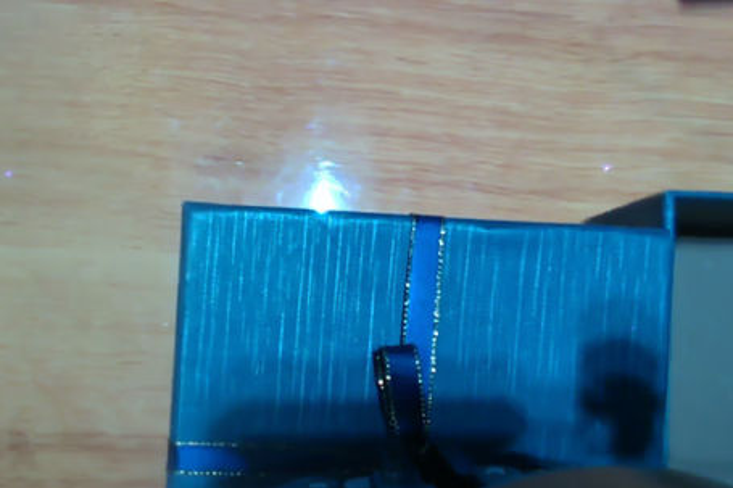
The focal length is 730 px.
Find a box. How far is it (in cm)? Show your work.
Position in the image: (525, 303)
Edges: (176, 367), (666, 381)
Apparent size = √((666 − 176)² + (381 − 367)²) = 490 px
Real size ≈ 11.4 cm
Distance = focal length × real size ÷ apparent size = 730 × 11.4 ÷ 490 = 17.0 cm
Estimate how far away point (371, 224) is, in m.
0.17
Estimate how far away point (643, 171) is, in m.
0.34
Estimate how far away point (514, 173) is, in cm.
33.5
